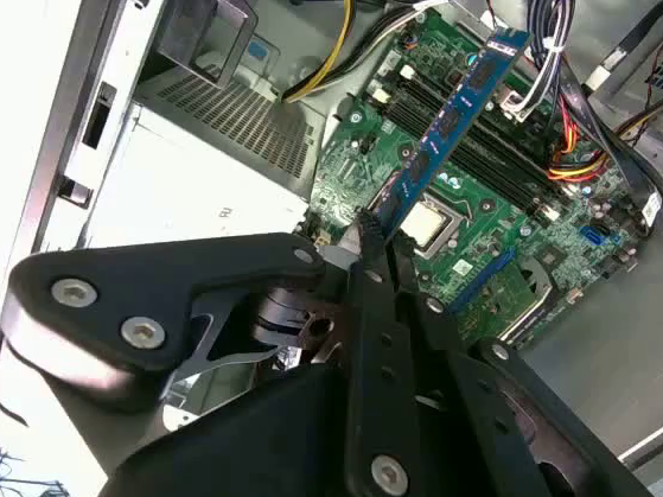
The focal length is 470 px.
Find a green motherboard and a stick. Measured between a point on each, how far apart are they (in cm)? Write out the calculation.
Green motherboard: pixel (522, 225), depth ≈ 35.9 cm
Stick: pixel (451, 118), depth ≈ 15.2 cm
Offset in the image plane ≈ 10.3 cm
Depth offset = 35.9 − 15.2 = 20.7 cm
Total distance = √(offset in the image plane² + depth offset²) = √(10.3² + 20.7²) = 23.1 cm
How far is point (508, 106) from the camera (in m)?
0.291
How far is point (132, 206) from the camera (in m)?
0.205
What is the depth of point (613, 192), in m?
0.342
